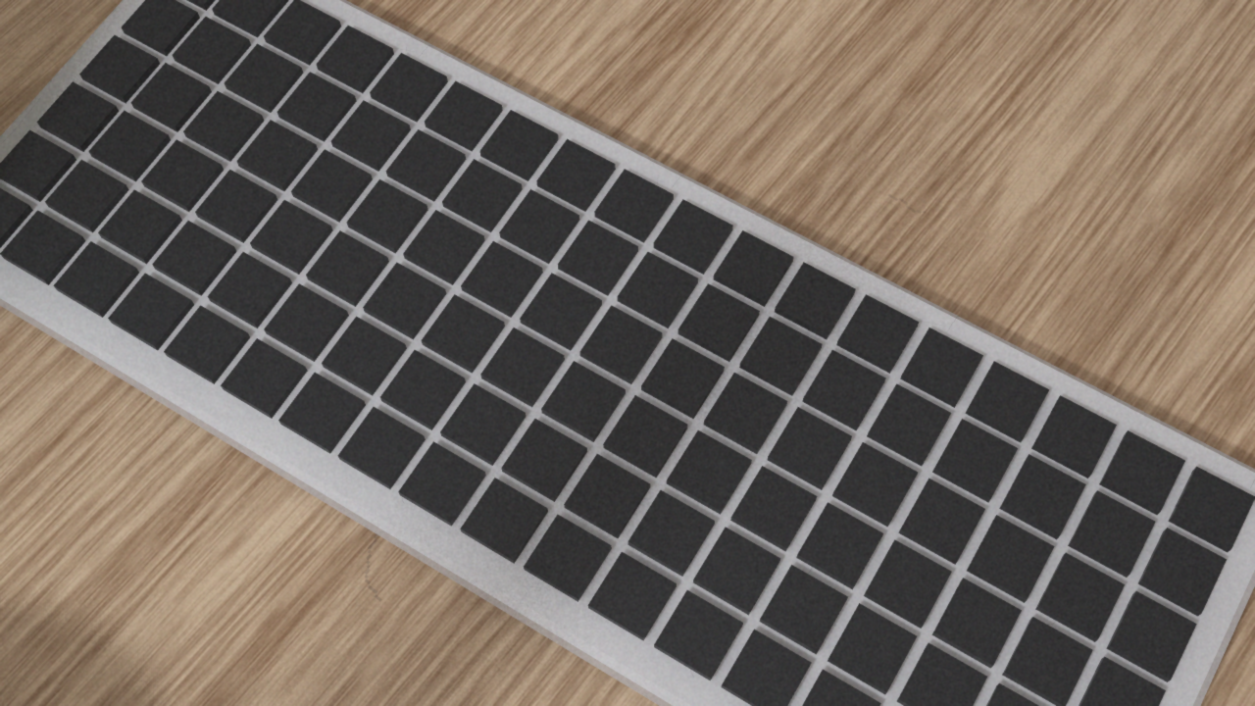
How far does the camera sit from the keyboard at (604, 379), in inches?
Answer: 15.8
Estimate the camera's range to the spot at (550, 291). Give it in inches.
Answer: 16.2
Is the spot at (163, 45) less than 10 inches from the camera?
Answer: No
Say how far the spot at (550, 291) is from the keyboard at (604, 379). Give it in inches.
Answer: 1.2
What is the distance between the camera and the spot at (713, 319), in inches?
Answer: 16.1
